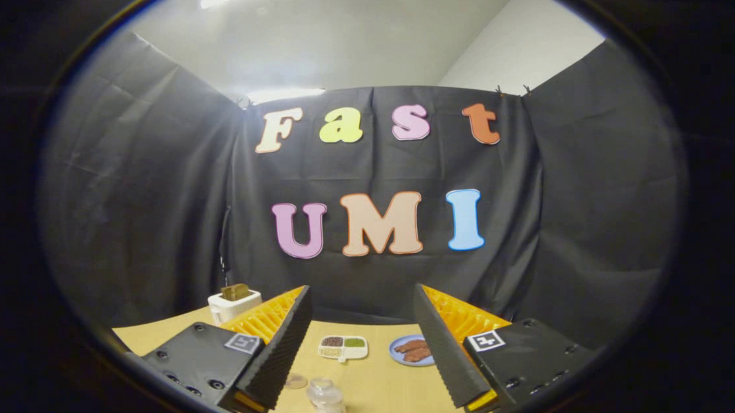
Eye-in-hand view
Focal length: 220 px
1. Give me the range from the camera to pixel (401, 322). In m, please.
~0.837 metres
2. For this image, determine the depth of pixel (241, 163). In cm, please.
~113.3 centimetres
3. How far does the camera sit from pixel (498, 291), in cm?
~74.1 centimetres
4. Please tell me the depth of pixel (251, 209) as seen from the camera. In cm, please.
~107.5 centimetres
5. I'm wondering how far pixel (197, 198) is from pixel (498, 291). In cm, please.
~164.0 centimetres
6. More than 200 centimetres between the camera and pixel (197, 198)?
Nope
